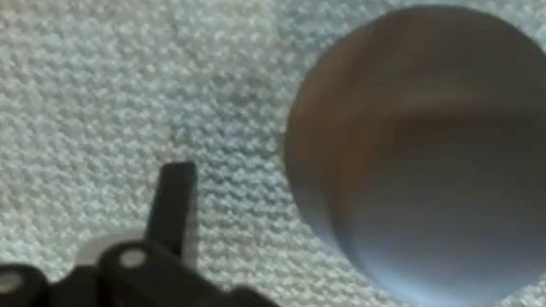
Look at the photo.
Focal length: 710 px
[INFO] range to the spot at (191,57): 179 mm.
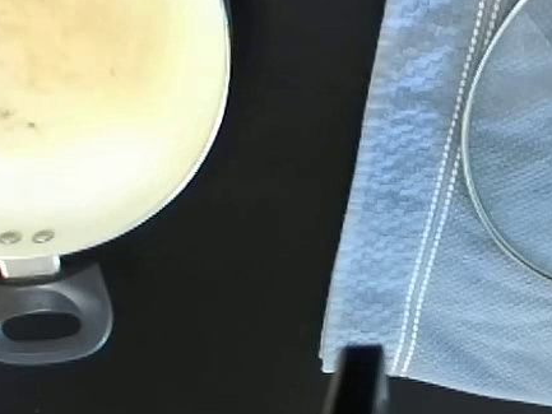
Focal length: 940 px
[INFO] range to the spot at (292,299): 664 mm.
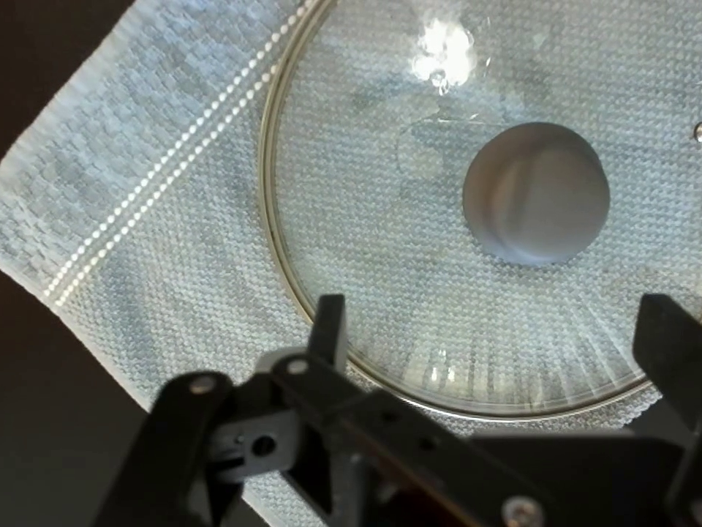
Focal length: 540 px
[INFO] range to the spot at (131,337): 307 mm.
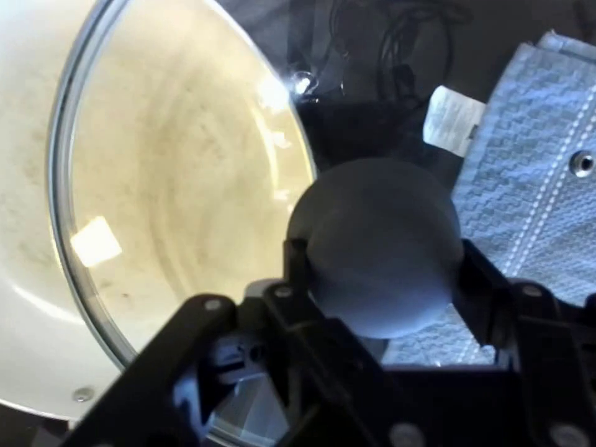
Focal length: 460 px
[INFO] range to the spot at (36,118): 288 mm.
